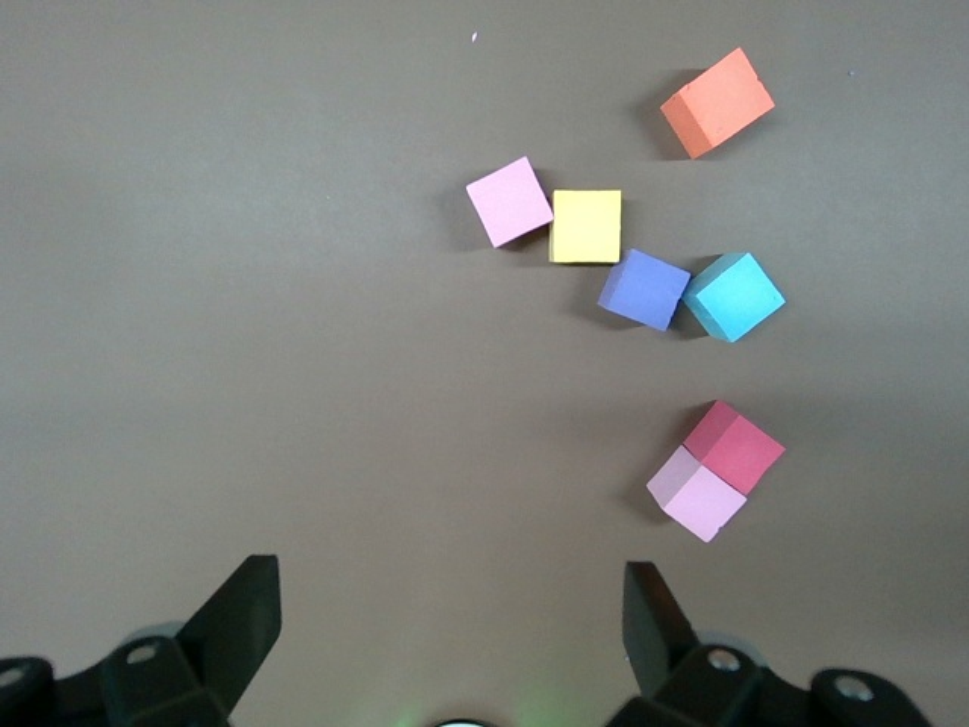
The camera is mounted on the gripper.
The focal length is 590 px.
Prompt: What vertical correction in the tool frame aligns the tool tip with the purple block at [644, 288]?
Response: Up: 104 millimeters

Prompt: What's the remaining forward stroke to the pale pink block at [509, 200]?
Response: 374 millimeters

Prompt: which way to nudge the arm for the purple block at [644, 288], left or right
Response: Right

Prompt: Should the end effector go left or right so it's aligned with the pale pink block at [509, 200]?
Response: Right

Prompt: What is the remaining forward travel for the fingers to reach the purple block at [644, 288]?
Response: 385 millimeters

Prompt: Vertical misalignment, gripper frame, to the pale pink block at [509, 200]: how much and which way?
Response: Up: 180 millimeters

